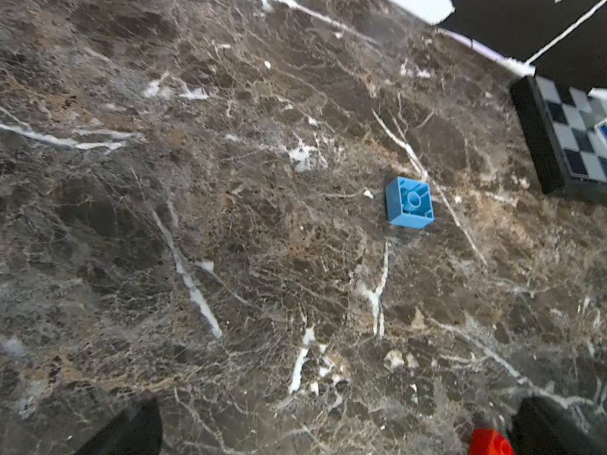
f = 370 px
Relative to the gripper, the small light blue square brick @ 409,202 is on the right.
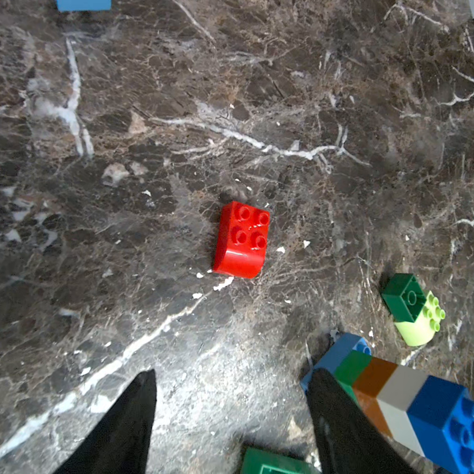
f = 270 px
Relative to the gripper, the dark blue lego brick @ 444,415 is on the right.
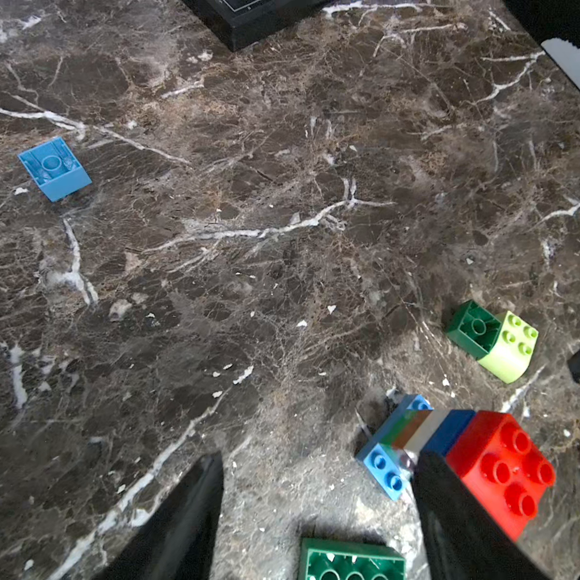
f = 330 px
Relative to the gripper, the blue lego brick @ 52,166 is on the left.
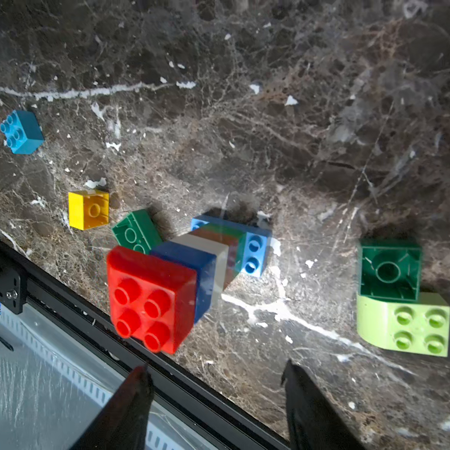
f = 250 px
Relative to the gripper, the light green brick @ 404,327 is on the right.
